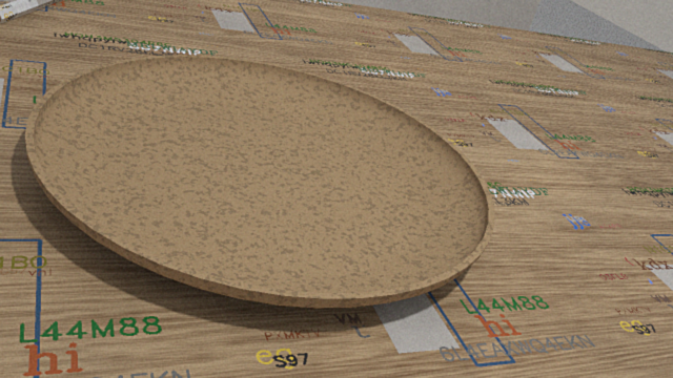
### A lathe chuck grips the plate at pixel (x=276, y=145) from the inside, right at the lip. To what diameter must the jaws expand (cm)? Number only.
24.1

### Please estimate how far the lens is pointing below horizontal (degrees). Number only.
29

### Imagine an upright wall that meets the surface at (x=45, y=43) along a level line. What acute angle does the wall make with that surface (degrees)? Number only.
90

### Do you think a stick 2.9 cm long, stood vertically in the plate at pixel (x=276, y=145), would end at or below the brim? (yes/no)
no

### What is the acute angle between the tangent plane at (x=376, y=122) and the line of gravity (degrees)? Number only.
66

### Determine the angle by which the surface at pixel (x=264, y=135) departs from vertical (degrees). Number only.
90

